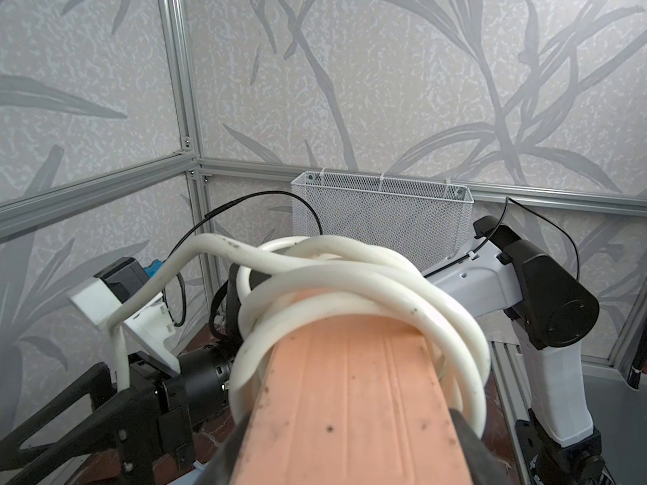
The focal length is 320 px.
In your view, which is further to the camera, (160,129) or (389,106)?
(160,129)

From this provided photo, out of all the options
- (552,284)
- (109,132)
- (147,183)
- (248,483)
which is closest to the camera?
(248,483)

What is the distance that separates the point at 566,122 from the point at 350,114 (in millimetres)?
418

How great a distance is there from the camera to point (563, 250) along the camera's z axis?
0.656m

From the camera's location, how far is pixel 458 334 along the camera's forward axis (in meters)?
0.099

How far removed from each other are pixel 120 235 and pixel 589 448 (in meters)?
0.828

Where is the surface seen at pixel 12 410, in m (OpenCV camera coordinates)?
(-0.433, 0.221, 0.497)

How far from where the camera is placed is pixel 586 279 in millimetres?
665

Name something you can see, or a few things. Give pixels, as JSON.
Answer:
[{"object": "white cord", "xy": [343, 277]}]

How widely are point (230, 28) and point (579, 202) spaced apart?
0.770 m

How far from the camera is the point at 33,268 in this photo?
19.92 inches

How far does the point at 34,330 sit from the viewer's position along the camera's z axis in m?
0.517

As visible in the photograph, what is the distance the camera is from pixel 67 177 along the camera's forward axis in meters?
0.538

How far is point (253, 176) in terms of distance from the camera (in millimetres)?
758

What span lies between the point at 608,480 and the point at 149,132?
1.006 meters

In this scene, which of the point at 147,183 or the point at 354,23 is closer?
the point at 354,23

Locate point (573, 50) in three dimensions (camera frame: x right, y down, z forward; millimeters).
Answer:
(442, -317, 532)

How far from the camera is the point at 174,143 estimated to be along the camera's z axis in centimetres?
74.6
